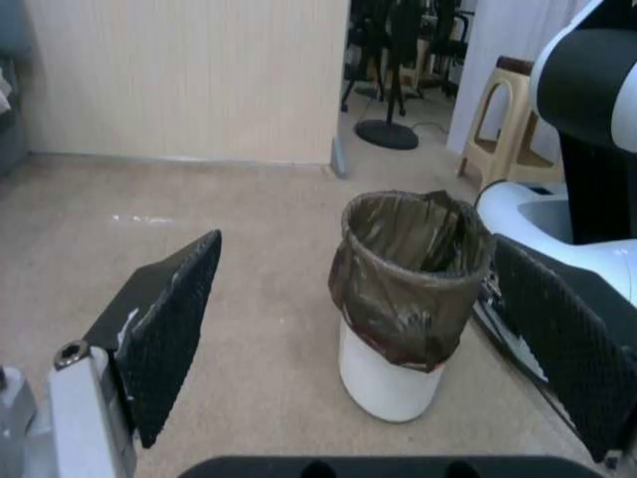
I want to know how far the trash can at pixel (x=405, y=301) is from the camera. I need it in metres.

0.46

I want to know how far the spot at pixel (x=238, y=145) is from the camera. I need it in metres.

1.39

I want to know how far the spot at pixel (x=60, y=153) is from the camera. I need it in metres.

1.23

I want to know how far the spot at pixel (x=361, y=148) is from the camera. I need it in metres.

1.81

I want to know how far the spot at pixel (x=144, y=231) is from the camera. I need it in metres.

0.93

I want to know how far the spot at pixel (x=378, y=97) is from the camera. I need it in metres.

2.97

Estimate the camera's range to the spot at pixel (x=286, y=271). I need it in metres.

0.88

how far is the spot at pixel (x=361, y=148) from the trash can at pixel (x=405, y=301) in real life
I need it in metres.

1.43

